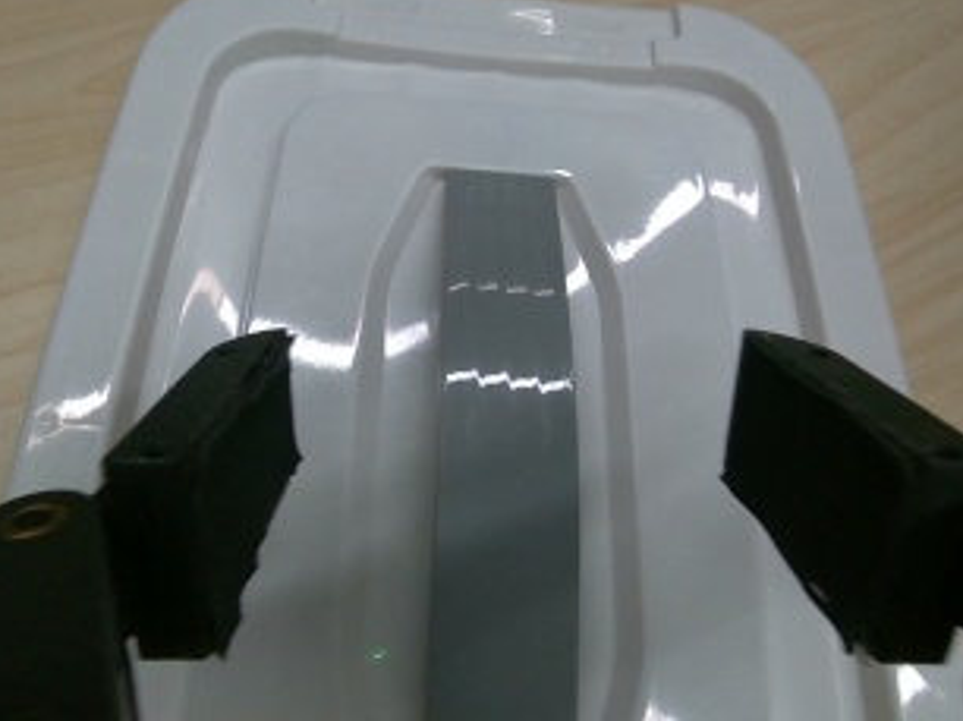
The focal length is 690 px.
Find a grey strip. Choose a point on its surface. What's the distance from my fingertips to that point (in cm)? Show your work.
Where the fingertips would meet: at (511, 388), depth ≈ 11.4 cm
Grey strip: at (505, 505), depth ≈ 12.0 cm
Ahead = object depth − fingertip depth = 12.0 − 11.4 = 0.6 cm
Right of the fingertips ≈ -0.1 cm
Down from the fingertips ≈ 2.1 cm
Straight-line distance = √(ahead² + right² + down²) = √(0.6² + (-0.1)² + 2.1²) = 2.2 cm
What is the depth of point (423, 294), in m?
0.147
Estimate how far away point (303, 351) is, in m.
0.142
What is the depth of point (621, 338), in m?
0.149
